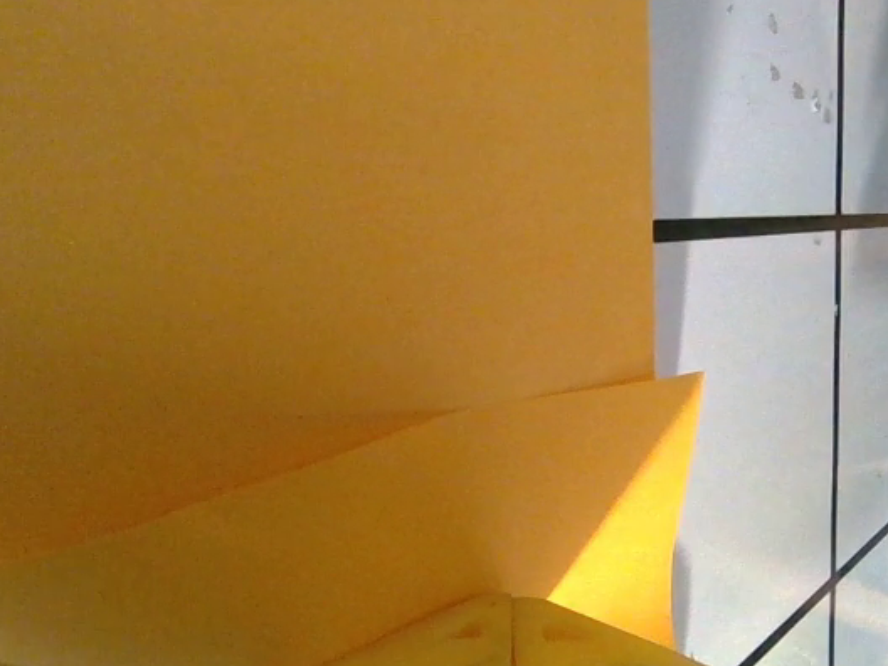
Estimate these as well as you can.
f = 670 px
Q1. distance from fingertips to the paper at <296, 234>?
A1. The gap between the jaw tips and the paper at <296, 234> is about 6.0 centimetres.

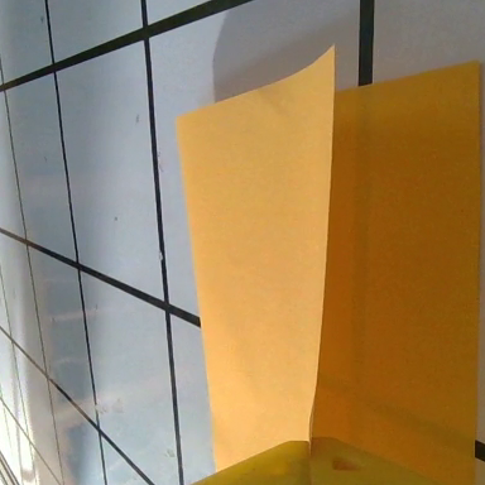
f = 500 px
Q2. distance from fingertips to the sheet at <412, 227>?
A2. The gap between the jaw tips and the sheet at <412, 227> is about 5.3 centimetres.

